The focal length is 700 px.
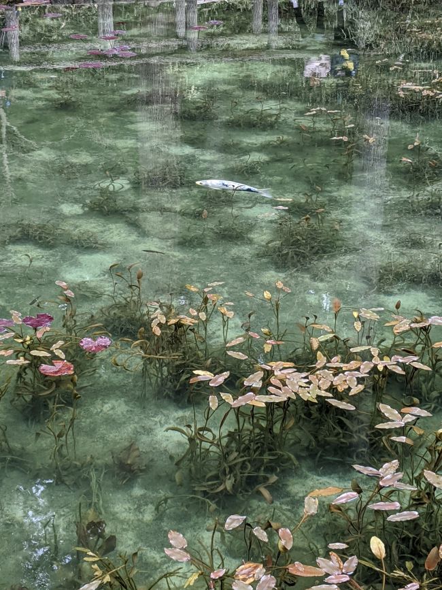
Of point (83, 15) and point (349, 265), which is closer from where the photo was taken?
point (349, 265)

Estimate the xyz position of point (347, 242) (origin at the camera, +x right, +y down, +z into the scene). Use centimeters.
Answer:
(87, -36, 480)

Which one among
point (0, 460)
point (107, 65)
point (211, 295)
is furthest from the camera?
point (107, 65)

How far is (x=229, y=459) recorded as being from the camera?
2906 millimetres

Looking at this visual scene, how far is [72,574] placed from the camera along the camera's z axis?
2.50m

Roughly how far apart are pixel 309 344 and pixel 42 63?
6.95 meters

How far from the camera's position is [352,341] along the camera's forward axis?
12.3 feet

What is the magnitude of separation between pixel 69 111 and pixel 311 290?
4.09m

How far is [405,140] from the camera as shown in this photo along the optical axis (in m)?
6.61

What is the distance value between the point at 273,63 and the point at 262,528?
7.83 meters

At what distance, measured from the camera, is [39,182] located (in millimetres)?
5629

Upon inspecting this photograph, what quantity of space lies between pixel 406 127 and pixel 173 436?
4892 millimetres

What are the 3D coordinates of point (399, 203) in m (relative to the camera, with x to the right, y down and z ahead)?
(1.36, -0.70, 5.34)

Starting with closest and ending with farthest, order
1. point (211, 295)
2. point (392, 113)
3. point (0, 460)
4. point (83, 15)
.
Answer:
point (0, 460) < point (211, 295) < point (392, 113) < point (83, 15)

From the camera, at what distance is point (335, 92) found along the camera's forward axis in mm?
7906

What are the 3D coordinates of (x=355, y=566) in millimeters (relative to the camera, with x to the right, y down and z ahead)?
(441, 886, 2281)

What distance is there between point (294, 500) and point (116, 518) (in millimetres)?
716

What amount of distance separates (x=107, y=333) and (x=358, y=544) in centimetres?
170

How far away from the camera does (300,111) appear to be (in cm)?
730

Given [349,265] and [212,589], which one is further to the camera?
[349,265]

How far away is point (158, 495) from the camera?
2.85 meters

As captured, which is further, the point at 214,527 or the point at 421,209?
the point at 421,209

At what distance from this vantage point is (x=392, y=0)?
12531mm
